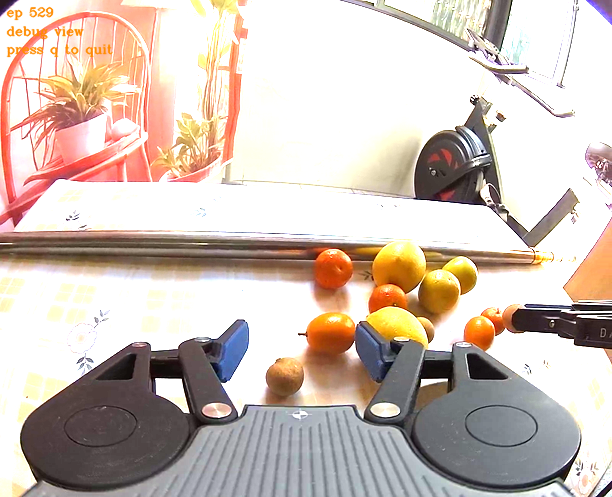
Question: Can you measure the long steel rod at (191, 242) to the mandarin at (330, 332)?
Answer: 16.0 centimetres.

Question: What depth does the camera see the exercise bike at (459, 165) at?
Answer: 107.4 centimetres.

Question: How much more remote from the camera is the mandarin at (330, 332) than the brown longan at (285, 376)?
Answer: 2.8 centimetres.

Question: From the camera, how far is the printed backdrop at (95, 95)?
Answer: 42.1 centimetres.

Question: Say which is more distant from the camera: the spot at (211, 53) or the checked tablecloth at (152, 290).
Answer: The spot at (211, 53).

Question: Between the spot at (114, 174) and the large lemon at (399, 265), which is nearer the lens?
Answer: The large lemon at (399, 265).

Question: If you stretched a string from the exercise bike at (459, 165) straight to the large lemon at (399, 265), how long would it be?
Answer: 109.3 centimetres.

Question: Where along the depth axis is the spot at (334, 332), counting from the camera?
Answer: 21.2 centimetres.

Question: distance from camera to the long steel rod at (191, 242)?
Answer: 26.9 centimetres.

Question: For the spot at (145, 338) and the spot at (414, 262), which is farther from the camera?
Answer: The spot at (414, 262).

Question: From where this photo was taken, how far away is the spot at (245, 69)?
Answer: 101.7 centimetres.

